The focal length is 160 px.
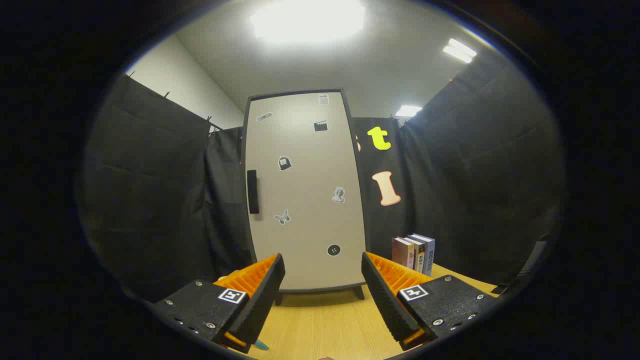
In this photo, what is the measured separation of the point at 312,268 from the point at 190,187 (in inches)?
44.95

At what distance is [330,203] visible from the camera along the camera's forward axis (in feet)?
1.460

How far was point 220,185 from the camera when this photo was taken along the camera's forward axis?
3.635ft

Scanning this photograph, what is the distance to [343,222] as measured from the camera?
440 mm

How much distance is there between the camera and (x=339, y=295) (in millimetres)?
481

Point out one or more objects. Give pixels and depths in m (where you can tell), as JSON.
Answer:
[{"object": "wooden table", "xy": [325, 324]}, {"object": "dark handle", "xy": [253, 192], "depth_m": 0.428}, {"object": "tall cabinet", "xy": [305, 195], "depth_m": 0.444}]

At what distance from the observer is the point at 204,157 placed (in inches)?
44.09

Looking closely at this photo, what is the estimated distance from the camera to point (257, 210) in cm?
42.3

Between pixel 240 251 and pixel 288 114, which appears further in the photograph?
pixel 240 251

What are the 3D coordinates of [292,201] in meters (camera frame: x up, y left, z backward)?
(-0.046, 0.086, -0.440)

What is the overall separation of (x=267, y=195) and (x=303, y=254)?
0.703 ft

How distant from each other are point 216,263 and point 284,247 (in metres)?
1.034

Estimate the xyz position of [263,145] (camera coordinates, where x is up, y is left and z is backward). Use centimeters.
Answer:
(14.3, 18.2, -45.7)

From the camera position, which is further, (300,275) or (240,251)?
(240,251)

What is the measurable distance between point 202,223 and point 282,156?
1040mm

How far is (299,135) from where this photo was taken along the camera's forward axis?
467 mm

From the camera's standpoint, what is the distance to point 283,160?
454mm
